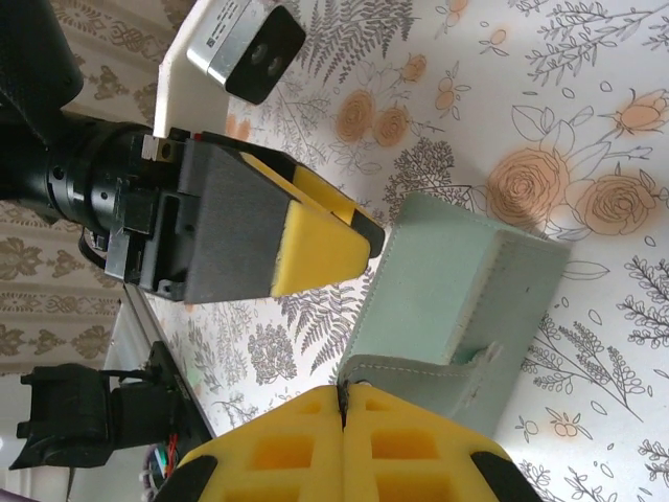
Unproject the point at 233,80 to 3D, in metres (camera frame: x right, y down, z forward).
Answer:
(-0.045, -0.073, 0.174)

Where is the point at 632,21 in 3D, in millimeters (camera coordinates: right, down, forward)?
(129, -100, 176)

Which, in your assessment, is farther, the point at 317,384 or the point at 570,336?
the point at 317,384

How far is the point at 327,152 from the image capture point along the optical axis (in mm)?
324

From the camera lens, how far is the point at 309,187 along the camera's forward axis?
22.0cm

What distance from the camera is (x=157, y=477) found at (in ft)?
1.512

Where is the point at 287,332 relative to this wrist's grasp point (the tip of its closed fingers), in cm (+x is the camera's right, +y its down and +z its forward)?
(-4.1, 3.0, 23.8)

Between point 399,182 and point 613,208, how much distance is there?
123 mm

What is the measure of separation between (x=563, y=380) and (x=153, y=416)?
0.403 metres

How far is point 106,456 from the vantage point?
390 millimetres

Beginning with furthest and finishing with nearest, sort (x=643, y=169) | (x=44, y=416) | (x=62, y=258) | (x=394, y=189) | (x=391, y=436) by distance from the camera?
(x=62, y=258)
(x=44, y=416)
(x=394, y=189)
(x=643, y=169)
(x=391, y=436)

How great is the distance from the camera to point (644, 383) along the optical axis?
157 millimetres

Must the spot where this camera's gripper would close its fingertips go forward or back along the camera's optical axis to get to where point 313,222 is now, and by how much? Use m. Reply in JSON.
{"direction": "forward", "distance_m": 0.049}

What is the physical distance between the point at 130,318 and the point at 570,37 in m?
0.666

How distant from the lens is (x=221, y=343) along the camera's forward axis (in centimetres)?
41.2

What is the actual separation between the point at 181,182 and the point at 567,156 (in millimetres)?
170

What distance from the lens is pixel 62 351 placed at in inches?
26.71

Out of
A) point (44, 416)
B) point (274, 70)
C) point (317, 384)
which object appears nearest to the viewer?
point (274, 70)

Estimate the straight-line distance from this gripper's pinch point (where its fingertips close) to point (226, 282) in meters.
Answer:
0.072

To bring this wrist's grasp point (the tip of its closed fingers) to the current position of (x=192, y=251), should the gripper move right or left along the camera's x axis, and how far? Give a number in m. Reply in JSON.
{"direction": "left", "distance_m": 0.054}

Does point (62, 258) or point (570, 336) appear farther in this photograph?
point (62, 258)

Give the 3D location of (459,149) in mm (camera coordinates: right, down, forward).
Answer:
(70, -58, 233)

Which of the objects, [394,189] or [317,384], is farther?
[317,384]

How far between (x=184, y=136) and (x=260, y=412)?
0.251 metres

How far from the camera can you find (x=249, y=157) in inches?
6.07

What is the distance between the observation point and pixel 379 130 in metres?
0.284

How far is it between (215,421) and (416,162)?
1.037 feet
